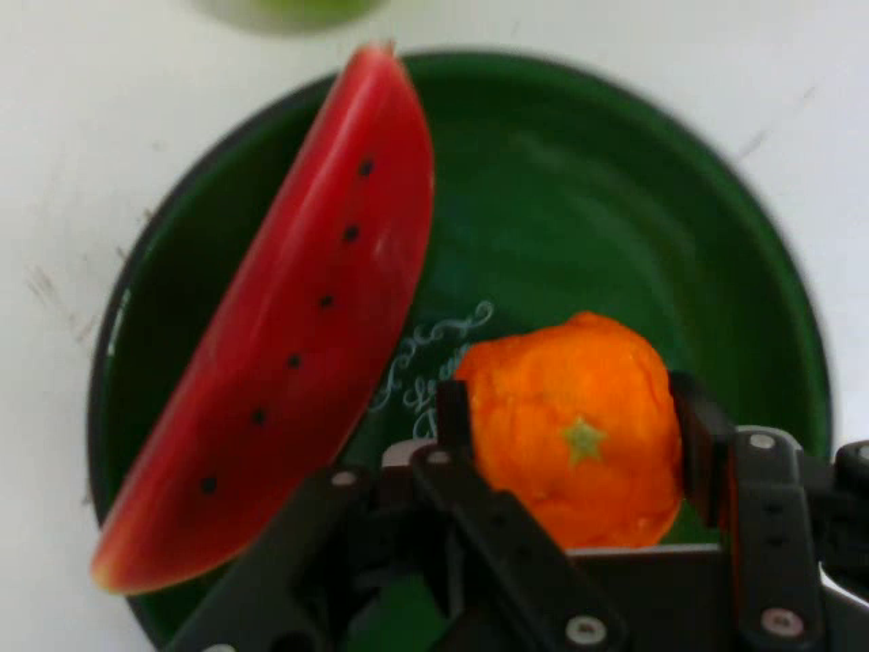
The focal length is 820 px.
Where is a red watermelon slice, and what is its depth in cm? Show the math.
Position in the image: (287, 353)
Edges: (170, 584), (421, 109)
Apparent size = √((421 − 170)² + (584 − 109)²) = 537 px
True size ≈ 14.0 cm
Distance = focal length × true size ÷ apparent size = 820 × 14.0 ÷ 537 = 21.4 cm
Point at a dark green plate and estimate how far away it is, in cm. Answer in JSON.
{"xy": [611, 178], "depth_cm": 25.5}
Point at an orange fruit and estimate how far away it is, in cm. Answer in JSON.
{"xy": [577, 428], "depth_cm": 17.0}
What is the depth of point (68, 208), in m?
0.284
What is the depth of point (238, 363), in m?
0.201
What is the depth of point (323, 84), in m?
0.248
